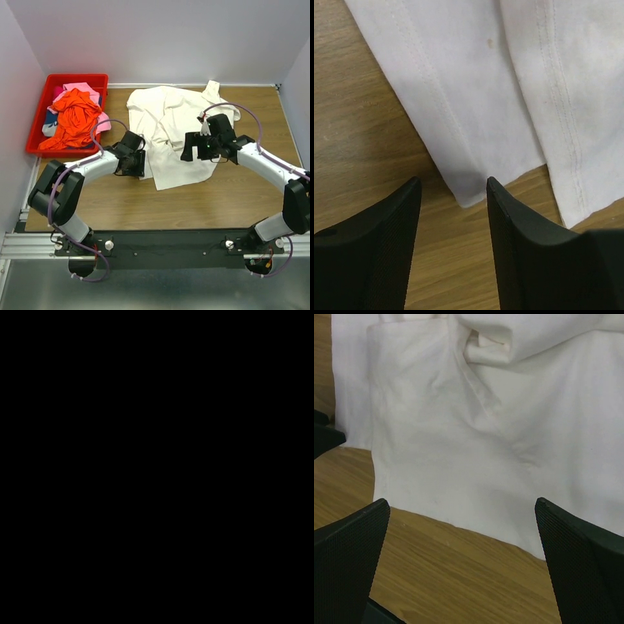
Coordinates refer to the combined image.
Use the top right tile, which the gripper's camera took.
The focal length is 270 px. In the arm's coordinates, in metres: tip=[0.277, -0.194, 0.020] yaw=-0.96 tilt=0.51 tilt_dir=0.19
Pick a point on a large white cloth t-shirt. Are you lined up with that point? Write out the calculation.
Large white cloth t-shirt: pixel (448, 84)
Going straight down, the gripper lands at: (450, 177)
Gap right in the picture ≈ 0.000 m
Gap up in the picture ≈ 0.052 m
Picture right, in the arm's axes = (cos(yaw), sin(yaw)) = (cos(-0.96), sin(-0.96)) = (0.574, -0.819)
Picture up, in the arm's axes = (-sin(yaw), cos(yaw)) = (0.819, 0.574)
Move = gap right * picture right + gap up * picture up = 0.000 * (0.574, -0.819) + 0.052 * (0.819, 0.574) = (0.043, 0.030) m
New position = tip + move = (0.277, -0.194) + (0.043, 0.030) = (0.320, -0.164) m
Length of the move = sqrt(0.043^2 + 0.030^2) = 0.052 m
Lined up (within 0.02 m)? 0.052 >= 0.02, so no
